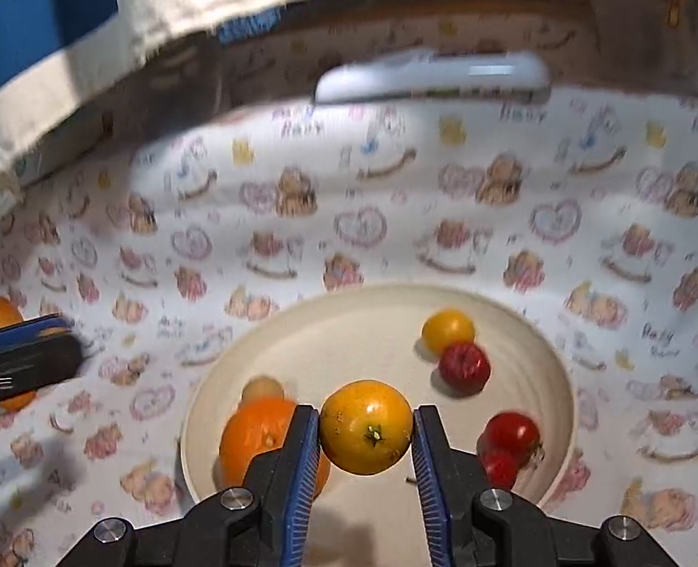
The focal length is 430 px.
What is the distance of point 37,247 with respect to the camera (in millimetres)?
352

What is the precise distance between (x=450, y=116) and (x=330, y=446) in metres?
0.192

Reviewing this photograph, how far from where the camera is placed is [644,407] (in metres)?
0.200

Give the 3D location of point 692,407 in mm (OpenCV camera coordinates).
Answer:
(205, 71, 186)

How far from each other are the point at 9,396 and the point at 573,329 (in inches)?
12.32

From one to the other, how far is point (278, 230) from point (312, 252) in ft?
0.098

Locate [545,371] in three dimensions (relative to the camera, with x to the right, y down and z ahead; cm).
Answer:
(10.2, 4.5, 20.1)

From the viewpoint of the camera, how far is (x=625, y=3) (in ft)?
0.622

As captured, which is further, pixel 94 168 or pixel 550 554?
pixel 94 168

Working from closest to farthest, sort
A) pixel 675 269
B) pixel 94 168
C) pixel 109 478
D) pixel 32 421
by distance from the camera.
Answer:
pixel 109 478 → pixel 675 269 → pixel 32 421 → pixel 94 168

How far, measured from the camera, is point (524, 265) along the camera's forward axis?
28.0cm

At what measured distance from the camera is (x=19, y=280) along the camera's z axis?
379 millimetres

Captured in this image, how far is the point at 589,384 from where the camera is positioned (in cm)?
22.0

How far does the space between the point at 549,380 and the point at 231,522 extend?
0.178m

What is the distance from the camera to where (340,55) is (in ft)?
1.086

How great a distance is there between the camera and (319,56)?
33.7 centimetres

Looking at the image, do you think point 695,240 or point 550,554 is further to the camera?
point 695,240

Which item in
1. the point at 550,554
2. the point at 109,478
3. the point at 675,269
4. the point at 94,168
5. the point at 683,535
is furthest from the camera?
the point at 94,168

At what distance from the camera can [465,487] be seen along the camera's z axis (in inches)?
3.22

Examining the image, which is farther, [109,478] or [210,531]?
[109,478]

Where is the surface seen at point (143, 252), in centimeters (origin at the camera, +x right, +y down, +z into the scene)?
(-17.3, -2.8, 33.0)

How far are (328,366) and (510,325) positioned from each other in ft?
0.362

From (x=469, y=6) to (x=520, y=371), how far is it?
0.301 metres
